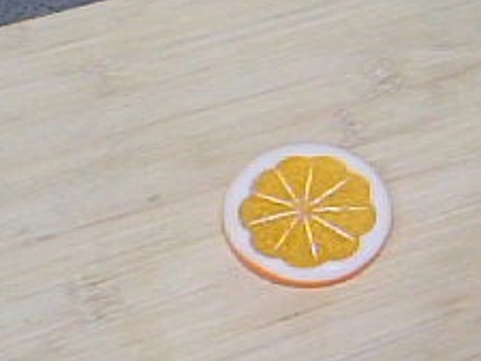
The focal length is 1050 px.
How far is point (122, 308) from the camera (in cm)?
33.2
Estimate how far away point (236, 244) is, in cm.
34.3
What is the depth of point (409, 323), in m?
0.328
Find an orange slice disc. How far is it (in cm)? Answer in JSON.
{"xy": [308, 208], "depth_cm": 35.3}
